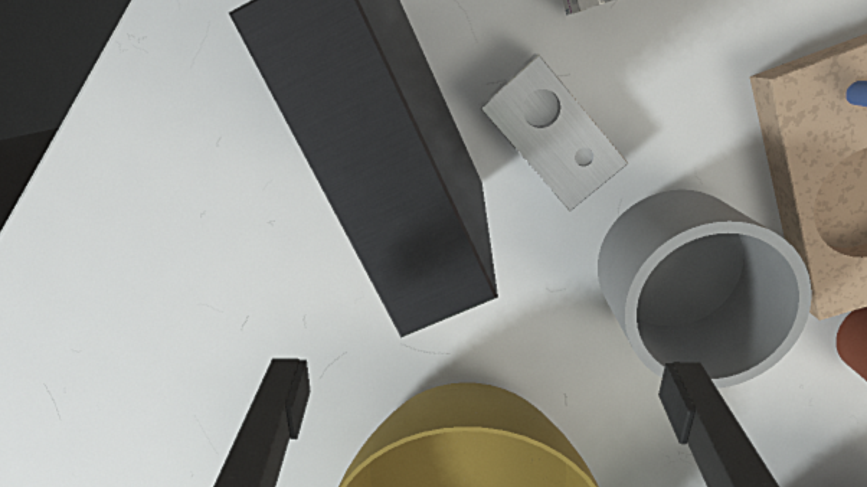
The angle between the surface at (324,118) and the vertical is 90 deg.
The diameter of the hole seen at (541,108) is 1.6 centimetres.
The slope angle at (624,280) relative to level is 90 deg.
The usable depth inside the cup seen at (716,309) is 5.4 centimetres.
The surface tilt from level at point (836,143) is 0 deg.
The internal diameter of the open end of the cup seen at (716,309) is 6.4 centimetres.
